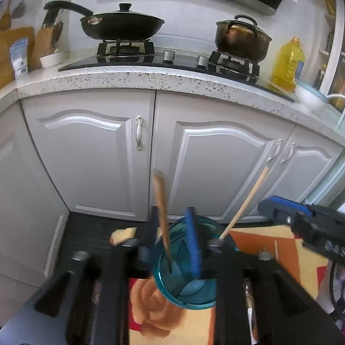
In this picture, how far from the camera is the teal cup at (x=192, y=290)?
A: 0.174 m
B: 0.056 m
C: 0.099 m
=> A
Let me know the depth of the surface at (x=247, y=169).
A: 0.120 m
B: 0.256 m
C: 1.170 m
D: 0.547 m
=> D
How far is the surface at (x=176, y=160) from me, looking through this camera?
A: 0.270 m
B: 0.514 m
=> B
Which sits further from the lens, the surface at (x=127, y=91) or the surface at (x=179, y=225)?
A: the surface at (x=179, y=225)
B: the surface at (x=127, y=91)
=> B
Let me know the depth of the surface at (x=55, y=188).
A: 0.353 m
B: 0.619 m
=> B
